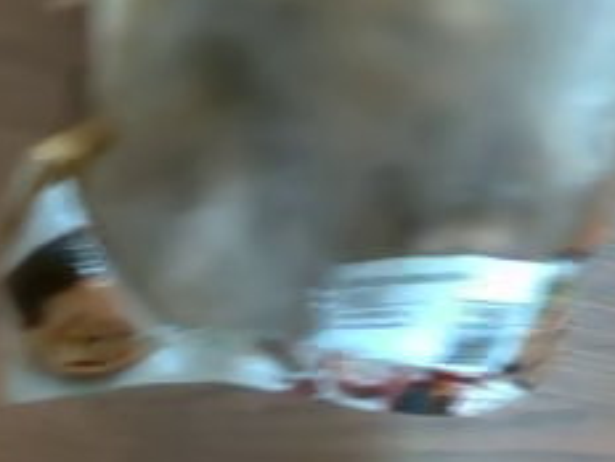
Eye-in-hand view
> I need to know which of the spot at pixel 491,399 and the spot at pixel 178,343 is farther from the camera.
the spot at pixel 491,399
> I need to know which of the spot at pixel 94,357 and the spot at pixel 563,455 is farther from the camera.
the spot at pixel 563,455
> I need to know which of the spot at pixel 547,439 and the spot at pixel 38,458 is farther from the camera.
the spot at pixel 38,458
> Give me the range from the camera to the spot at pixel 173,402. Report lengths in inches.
10.8 inches
